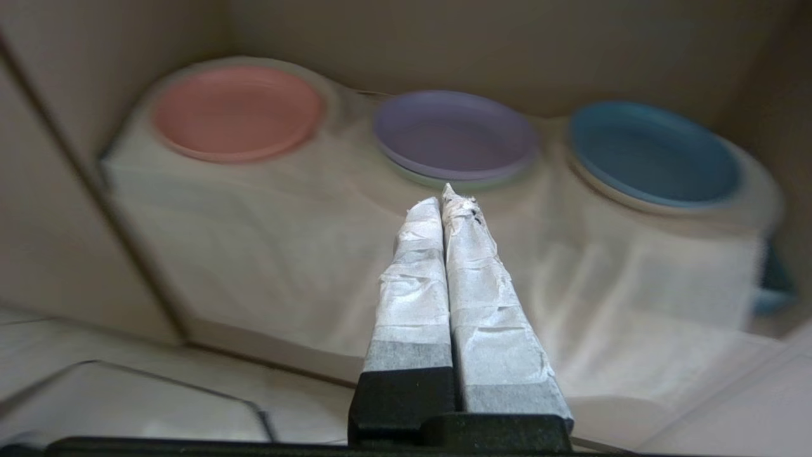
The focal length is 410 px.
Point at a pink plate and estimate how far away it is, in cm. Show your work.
Position in the image: (237, 113)
Opposite edges: (152, 112), (326, 112)
Span in pixels = 326 − 152 = 174 px
Real span ≈ 20.4 cm
Distance = focal length × real span / span in pixels = 410 × 20.4 / 174 = 48.1 cm
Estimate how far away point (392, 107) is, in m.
0.514
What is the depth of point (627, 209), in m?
0.431
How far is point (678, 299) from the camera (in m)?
0.423
